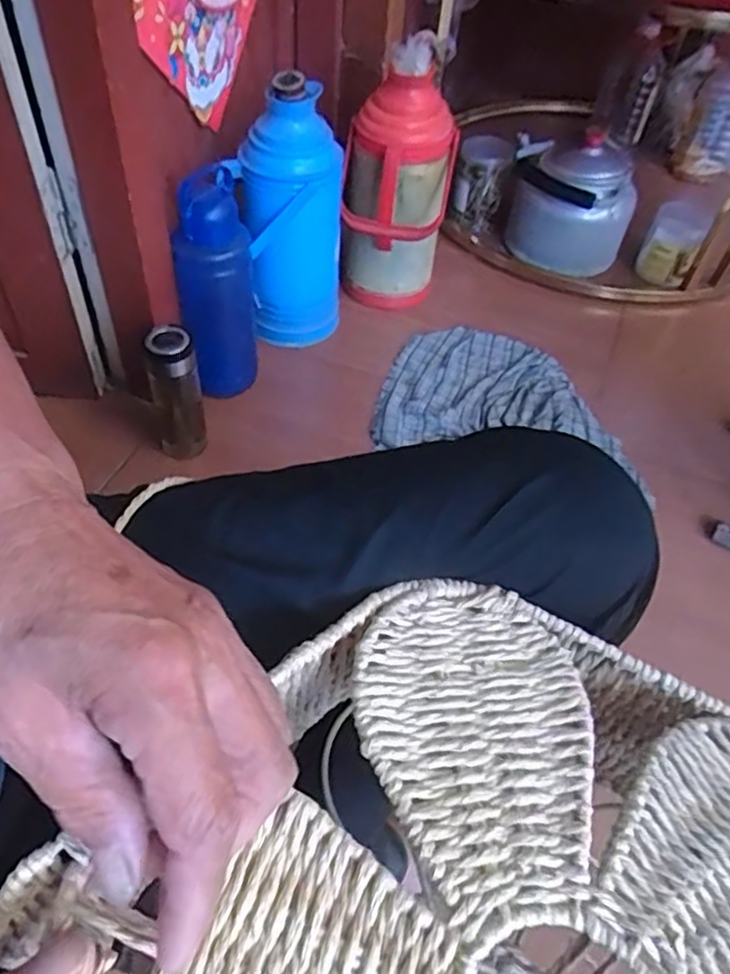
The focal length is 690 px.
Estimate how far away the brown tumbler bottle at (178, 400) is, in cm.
93.1
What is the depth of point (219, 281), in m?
0.932
